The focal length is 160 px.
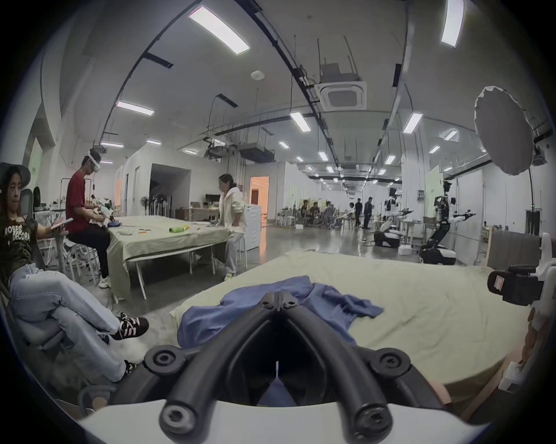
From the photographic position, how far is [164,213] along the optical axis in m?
5.37

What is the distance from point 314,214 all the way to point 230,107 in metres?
6.24

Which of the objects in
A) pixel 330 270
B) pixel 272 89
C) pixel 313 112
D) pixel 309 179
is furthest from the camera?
pixel 309 179

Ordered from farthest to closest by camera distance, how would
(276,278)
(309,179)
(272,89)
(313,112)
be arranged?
(309,179) → (272,89) → (313,112) → (276,278)

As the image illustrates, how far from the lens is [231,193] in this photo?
1.81 m

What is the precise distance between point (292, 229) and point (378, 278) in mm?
5875

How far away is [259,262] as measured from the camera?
2.36 metres

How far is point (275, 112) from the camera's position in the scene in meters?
6.01

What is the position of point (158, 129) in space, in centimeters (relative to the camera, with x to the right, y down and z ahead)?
(-665.4, -521.2, 660.3)

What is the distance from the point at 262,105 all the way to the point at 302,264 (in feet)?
23.44

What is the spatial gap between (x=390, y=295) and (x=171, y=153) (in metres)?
7.45

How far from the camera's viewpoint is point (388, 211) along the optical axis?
3.67 meters

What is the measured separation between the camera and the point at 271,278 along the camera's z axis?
78.3 centimetres

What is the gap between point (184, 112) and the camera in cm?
576.9

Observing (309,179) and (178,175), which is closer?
(178,175)

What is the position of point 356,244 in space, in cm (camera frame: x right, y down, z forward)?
(215.0, 58.2, 415.1)

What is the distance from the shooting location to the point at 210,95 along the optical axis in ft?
16.26

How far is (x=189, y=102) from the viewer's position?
5.14m

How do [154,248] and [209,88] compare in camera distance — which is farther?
[209,88]

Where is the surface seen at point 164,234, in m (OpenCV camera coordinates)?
(-0.919, 0.097, 1.123)

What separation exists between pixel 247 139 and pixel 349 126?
5.30 meters

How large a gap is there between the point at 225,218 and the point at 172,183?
694.6 cm

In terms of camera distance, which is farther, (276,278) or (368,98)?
(368,98)
